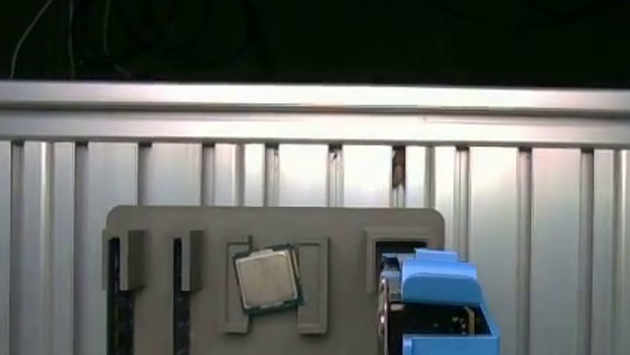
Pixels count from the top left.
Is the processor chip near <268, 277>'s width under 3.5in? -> Yep.
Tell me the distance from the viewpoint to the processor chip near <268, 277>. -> Looks like 35.1cm.
